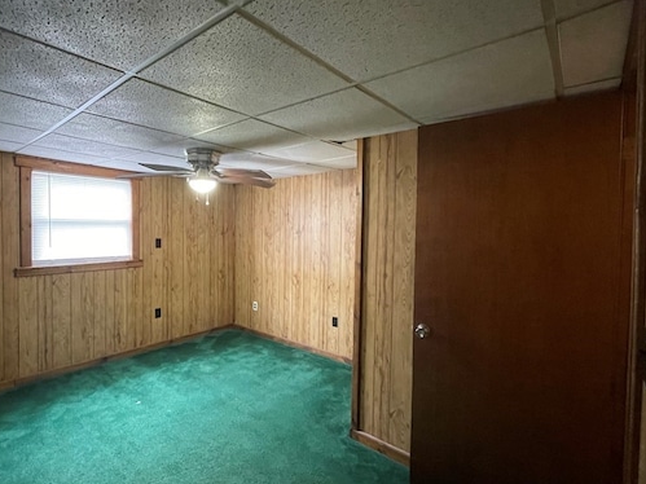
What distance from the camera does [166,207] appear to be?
404cm

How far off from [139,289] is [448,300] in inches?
135

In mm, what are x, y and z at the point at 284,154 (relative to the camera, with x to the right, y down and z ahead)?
(-358, -770, 2946)

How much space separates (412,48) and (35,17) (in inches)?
45.9

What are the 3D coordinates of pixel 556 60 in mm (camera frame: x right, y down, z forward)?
(836, -664, 1314)

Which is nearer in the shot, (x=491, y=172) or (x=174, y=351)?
(x=491, y=172)

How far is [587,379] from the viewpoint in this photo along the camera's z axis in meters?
1.64

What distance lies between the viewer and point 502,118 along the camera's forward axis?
5.84ft

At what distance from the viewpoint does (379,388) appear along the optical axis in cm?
245

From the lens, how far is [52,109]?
5.42 feet

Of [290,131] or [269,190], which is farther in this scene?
[269,190]

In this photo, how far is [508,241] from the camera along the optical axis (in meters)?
1.77

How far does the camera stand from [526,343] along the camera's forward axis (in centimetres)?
175

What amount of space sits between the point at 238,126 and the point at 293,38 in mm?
1044

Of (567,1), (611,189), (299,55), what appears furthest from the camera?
(611,189)

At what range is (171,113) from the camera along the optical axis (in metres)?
1.74

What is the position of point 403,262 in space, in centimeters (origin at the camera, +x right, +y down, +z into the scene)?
(52, 13, 233)

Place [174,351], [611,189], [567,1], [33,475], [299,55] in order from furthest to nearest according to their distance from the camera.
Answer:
[174,351] → [33,475] → [611,189] → [299,55] → [567,1]

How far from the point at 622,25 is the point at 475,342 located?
140 cm

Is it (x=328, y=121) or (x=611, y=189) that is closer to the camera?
(x=611, y=189)

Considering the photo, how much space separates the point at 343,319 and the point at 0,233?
11.3 ft

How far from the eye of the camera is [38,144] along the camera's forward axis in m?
2.43

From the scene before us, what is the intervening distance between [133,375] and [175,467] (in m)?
1.55
